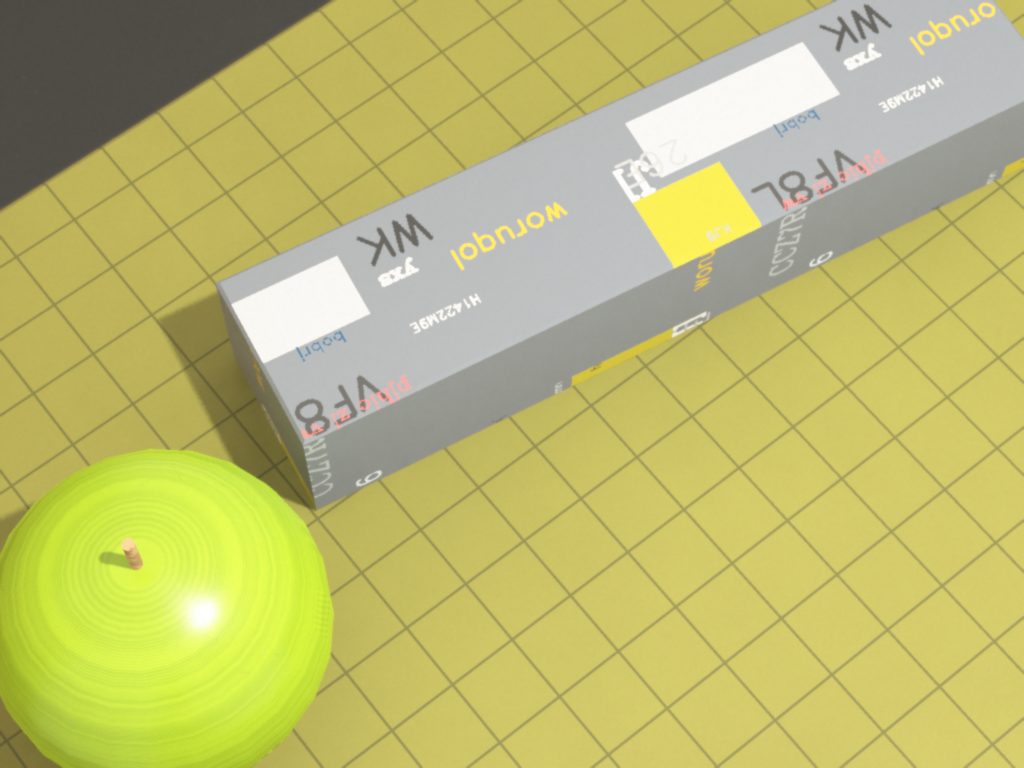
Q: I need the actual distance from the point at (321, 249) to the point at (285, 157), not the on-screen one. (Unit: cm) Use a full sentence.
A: The point at (285, 157) lies at a distance from the point at (321, 249) of about 6.1 cm.
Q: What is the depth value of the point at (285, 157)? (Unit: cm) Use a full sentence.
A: In this image, the depth of the point at (285, 157) is roughly 51.3 cm.
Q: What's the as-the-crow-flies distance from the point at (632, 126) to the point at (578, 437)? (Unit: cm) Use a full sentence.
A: The 3D distance between the point at (632, 126) and the point at (578, 437) comes to 7.1 cm.
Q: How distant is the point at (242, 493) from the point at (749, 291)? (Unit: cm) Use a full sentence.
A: Taking depth into account, the point at (749, 291) and the point at (242, 493) are 13.8 cm apart.
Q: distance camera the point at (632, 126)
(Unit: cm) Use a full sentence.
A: The distance from the camera to the point at (632, 126) is 47.4 cm.
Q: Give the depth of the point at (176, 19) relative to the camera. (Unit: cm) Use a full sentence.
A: In this image, the depth of the point at (176, 19) is roughly 148.1 cm.
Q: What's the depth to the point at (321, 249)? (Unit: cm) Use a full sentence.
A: Along the camera's viewing axis, the point at (321, 249) is 46.0 cm out.
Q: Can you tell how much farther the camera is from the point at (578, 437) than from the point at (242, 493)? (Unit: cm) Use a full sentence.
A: Relative to the camera, the point at (578, 437) is deeper than the point at (242, 493) by 6.5 cm.
